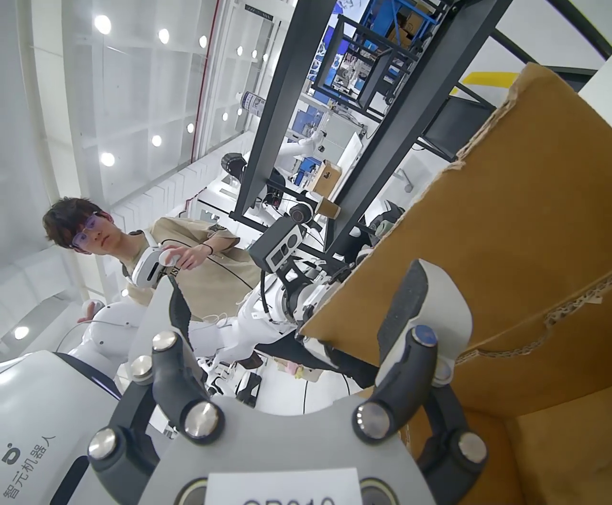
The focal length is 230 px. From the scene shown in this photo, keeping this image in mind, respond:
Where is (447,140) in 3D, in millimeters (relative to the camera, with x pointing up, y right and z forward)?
(618, 816, 1233)

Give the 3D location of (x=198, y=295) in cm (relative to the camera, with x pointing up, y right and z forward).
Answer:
(-15.2, -34.6, 78.5)

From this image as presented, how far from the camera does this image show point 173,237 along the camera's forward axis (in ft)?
2.689

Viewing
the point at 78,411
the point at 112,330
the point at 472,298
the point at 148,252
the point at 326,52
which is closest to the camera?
the point at 472,298

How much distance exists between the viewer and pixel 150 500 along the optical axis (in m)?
0.044

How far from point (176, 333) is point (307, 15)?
62.4cm

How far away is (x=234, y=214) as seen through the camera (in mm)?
702

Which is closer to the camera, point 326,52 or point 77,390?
point 77,390

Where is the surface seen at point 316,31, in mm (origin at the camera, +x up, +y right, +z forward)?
(554, 40, 544)

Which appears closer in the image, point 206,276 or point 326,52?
point 206,276

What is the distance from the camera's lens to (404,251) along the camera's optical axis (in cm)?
14.3

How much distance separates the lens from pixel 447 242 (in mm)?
134

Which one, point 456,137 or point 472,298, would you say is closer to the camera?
point 472,298

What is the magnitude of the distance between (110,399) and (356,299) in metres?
0.426

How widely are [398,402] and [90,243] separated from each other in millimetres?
966

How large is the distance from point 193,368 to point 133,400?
0.020 metres

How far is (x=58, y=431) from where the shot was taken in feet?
0.879

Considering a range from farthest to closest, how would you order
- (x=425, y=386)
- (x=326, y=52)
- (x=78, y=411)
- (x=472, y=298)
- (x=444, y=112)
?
(x=444, y=112), (x=326, y=52), (x=78, y=411), (x=472, y=298), (x=425, y=386)

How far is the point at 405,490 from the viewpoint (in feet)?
0.154

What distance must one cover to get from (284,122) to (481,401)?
2.493ft

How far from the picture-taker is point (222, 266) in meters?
0.826

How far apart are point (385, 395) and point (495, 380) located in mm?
217

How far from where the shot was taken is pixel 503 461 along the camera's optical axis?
208 mm
